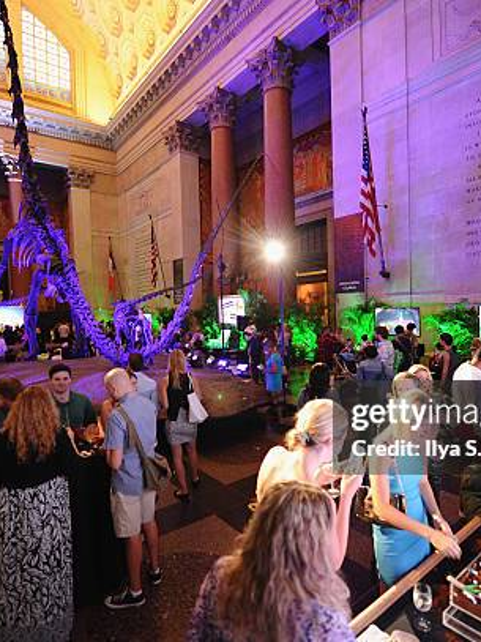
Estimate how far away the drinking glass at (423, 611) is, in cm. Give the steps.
Edges: (422, 582), (422, 632)
Real span ≈ 24.9 cm
Apparent span = 632 - 582 = 50 px
Focal length ≈ 400 px
Distance = focal length · real span / apparent span = 400 · 24.9 / 50 = 199.2 cm
